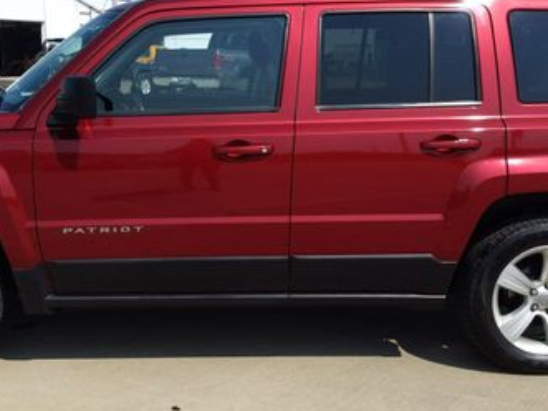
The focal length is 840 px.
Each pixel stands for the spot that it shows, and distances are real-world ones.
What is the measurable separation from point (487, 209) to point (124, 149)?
1748mm

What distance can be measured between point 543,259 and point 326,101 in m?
1.32

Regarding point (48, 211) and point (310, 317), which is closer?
point (48, 211)

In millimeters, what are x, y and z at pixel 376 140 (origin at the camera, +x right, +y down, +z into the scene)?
(478, -307, 3962)

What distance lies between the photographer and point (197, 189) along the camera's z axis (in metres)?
3.95

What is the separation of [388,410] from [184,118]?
1.62 metres

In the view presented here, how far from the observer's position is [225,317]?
16.6 feet

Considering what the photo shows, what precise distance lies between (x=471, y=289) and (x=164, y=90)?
1771 millimetres

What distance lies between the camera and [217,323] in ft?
16.2

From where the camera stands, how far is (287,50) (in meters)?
4.04

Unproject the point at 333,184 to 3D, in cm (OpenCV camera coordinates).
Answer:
(28, -10, 398)

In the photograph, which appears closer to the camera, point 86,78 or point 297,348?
point 86,78

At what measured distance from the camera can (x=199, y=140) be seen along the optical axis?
391 centimetres

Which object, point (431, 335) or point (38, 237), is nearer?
point (38, 237)

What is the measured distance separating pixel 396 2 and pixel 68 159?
5.76 feet

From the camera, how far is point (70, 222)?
12.9ft

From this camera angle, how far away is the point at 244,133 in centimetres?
393

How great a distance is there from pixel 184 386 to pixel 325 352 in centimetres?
85

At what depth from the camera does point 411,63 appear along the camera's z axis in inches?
161

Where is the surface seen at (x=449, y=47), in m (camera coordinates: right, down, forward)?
(0.85, -0.77, 4.10)

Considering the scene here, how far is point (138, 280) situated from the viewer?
4.04 m
